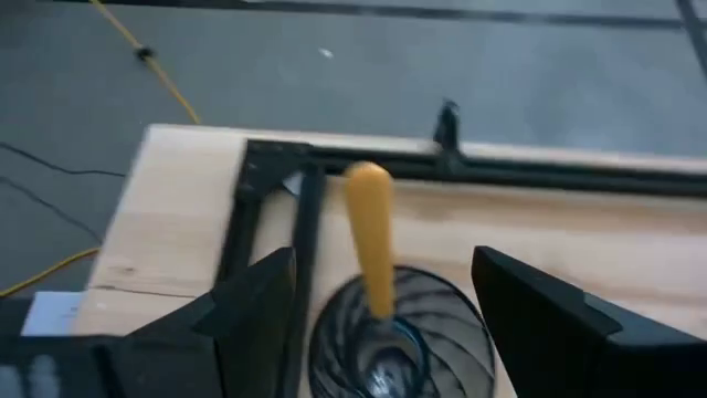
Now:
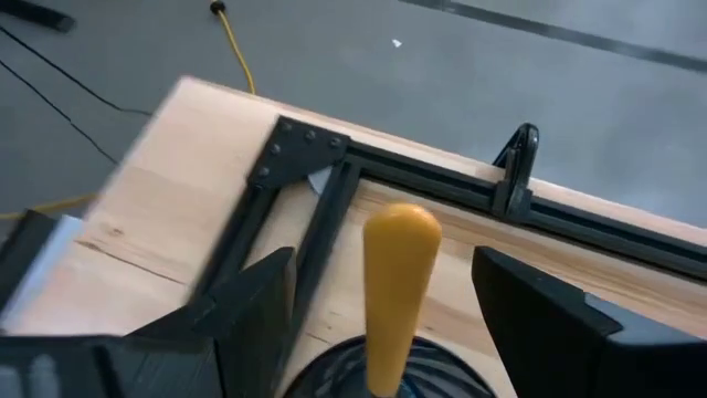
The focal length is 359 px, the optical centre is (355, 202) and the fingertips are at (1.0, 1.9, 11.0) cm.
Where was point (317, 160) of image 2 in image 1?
[288, 168]
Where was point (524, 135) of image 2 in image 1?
[447, 112]
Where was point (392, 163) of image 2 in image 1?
[349, 156]
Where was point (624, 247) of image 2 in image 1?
[552, 180]
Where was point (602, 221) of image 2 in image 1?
[525, 165]
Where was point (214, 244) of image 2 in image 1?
[219, 259]
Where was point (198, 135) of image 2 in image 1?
[179, 171]
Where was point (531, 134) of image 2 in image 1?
[453, 109]
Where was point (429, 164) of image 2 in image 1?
[378, 151]
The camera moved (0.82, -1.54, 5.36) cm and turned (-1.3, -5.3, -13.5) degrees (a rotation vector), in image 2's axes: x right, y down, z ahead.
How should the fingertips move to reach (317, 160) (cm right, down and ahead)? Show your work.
Match in image 1: (288, 168)
Lens distortion: small
Without the rotation = (288, 168) rotated by (1.3, 5.3, 13.5) degrees = (332, 150)
Shift in x = 332 - 317 = 15 px
Pixels from centre = 332 - 355 = -23 px
Depth = (focal length × move right - pixels from centre × move ahead) / shift = (359 × 0.82 - (-23) × 5.36) / 15 = (294.38 - (-123.28)) / 15 = 417.66 / 15 = 27.8 cm
Right of the camera = (x - centre x) × depth / focal length = (317 - 355) × 27.8 / 359 = -2.9 cm
Down from the camera = (y - centre y) × depth / focal length = (160 - 202) × 27.8 / 359 = -3.3 cm
Offset = (right, down, depth) - fingertips = (-2.9, -3.3, 27.8) - (1.0, 1.9, 11.0) = (-3.9, -5.2, 16.8) cm
Would closing now pinch that exact spot? no
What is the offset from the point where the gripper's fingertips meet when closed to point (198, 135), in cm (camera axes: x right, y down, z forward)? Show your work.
Match in image 1: (179, 171)
Lens distortion: small
Without the rotation = (179, 171) rotated by (1.3, 5.3, 13.5) degrees = (230, 129)
Shift in x = 230 - 198 = 32 px
Pixels from centre = 230 - 355 = -125 px
Depth = (focal length × move right - pixels from centre × move ahead) / shift = (359 × 0.82 - (-125) × 5.36) / 32 = (294.38 - (-670)) / 32 = 964.38 / 32 = 30.1 cm
Right of the camera = (x - centre x) × depth / focal length = (198 - 355) × 30.1 / 359 = -13.2 cm
Down from the camera = (y - centre y) × depth / focal length = (135 - 202) × 30.1 / 359 = -5.6 cm
Offset = (right, down, depth) - fingertips = (-13.2, -5.6, 30.1) - (1.0, 1.9, 11.0) = (-14.2, -7.5, 19.1) cm
Would closing now pinch that exact spot? no
